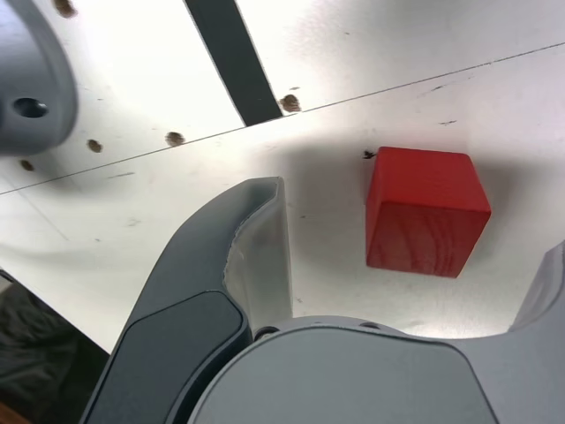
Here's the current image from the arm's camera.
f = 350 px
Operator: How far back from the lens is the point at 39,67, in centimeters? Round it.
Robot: Looks like 15 cm.
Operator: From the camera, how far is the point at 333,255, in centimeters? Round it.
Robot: Roughly 21 cm.
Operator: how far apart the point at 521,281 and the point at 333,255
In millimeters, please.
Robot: Close to 108 mm.
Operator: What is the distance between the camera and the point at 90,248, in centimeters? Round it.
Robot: 26 cm, roughly.
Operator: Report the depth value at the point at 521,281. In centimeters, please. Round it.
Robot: 20 cm.
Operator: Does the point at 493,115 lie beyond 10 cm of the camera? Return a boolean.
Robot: True
